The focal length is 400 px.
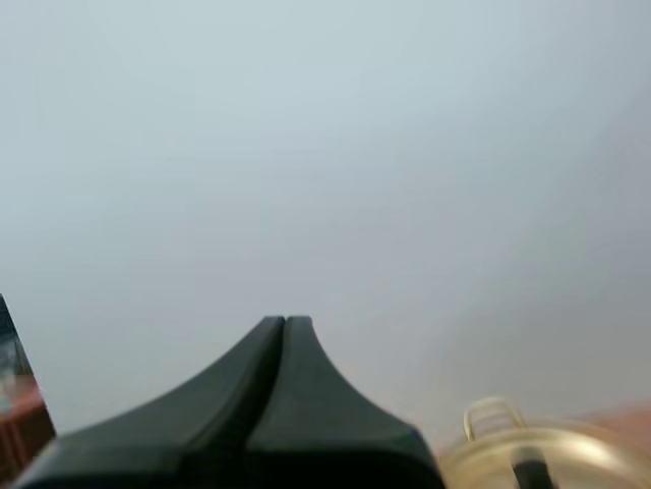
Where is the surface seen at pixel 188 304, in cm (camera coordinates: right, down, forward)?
(-18.3, 7.7, 50.1)

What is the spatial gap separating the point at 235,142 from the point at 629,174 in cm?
45.1

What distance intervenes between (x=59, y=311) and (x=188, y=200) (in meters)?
0.236

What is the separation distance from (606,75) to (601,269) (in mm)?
214

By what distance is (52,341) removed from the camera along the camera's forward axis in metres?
0.524

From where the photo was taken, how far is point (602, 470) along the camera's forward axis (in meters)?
0.284

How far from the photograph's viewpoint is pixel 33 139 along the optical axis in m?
0.499

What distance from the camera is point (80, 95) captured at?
1.598ft

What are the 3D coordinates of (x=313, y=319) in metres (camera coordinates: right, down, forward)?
(-0.023, 0.093, 0.487)

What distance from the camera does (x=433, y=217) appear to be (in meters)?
0.462

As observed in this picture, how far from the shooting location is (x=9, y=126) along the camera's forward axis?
1.636ft

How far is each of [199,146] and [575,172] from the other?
439mm

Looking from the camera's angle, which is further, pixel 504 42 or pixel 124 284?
pixel 124 284

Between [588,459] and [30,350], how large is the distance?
0.647 m

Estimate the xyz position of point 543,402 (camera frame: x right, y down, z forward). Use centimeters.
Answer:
(24.8, 18.8, 46.2)

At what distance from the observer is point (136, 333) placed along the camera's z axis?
20.01 inches

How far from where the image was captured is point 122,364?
1.687 feet

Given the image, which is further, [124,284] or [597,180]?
[124,284]

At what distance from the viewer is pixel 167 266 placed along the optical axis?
49.8 centimetres

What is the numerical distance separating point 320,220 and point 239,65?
0.208 meters
